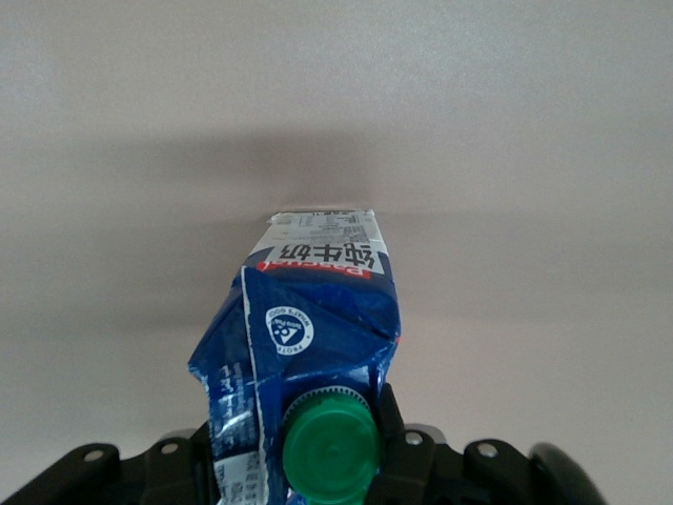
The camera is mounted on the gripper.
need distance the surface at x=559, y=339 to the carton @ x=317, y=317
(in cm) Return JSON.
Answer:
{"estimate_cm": 27.4}
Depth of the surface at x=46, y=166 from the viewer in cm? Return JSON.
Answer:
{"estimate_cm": 28.4}
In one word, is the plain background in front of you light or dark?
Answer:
Light
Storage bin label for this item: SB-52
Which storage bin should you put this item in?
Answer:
Bin SB-52
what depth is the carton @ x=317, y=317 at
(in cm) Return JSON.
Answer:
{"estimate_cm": 14.0}
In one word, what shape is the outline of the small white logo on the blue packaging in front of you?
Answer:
Round
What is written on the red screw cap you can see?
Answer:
The cap is green, not red.
